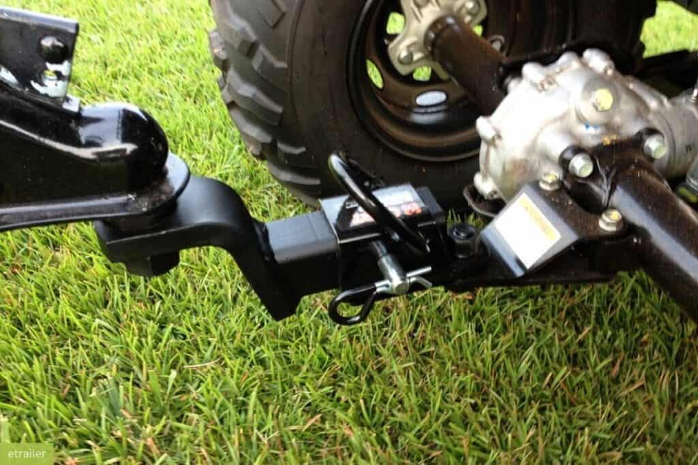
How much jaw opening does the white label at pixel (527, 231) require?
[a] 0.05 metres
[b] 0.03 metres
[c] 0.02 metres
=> [a]
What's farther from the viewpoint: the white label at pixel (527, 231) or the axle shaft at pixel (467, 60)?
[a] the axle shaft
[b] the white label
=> [a]
